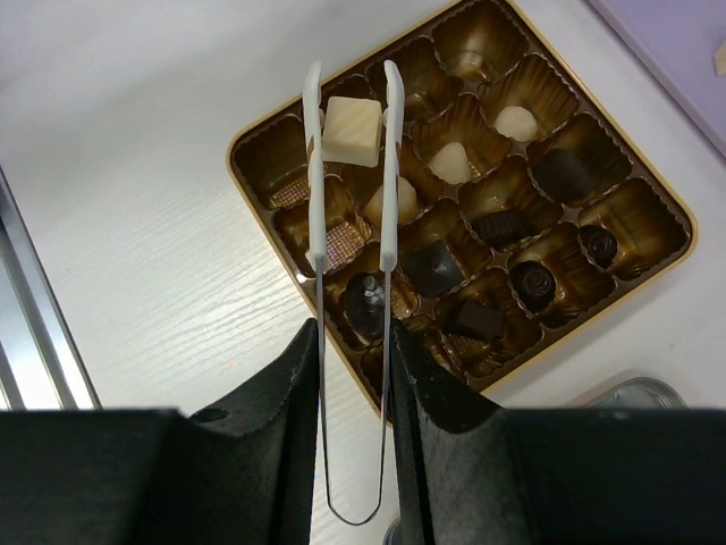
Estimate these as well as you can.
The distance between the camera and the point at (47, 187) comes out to 11.9 in.
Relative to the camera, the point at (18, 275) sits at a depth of 11.4 in.
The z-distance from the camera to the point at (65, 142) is 12.1 in.
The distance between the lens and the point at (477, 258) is 9.0 in.
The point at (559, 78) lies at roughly 9.2 in from the camera.
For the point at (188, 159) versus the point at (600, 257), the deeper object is the point at (188, 159).
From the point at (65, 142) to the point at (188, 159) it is 3.7 in.
